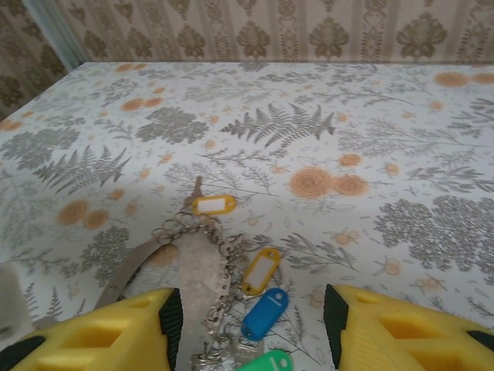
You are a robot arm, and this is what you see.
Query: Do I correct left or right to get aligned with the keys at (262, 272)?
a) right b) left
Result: a) right
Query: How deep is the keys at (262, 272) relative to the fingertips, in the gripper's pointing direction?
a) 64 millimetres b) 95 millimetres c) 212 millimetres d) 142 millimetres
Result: d) 142 millimetres
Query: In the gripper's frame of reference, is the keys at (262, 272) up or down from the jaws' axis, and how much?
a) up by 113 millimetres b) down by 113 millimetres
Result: b) down by 113 millimetres
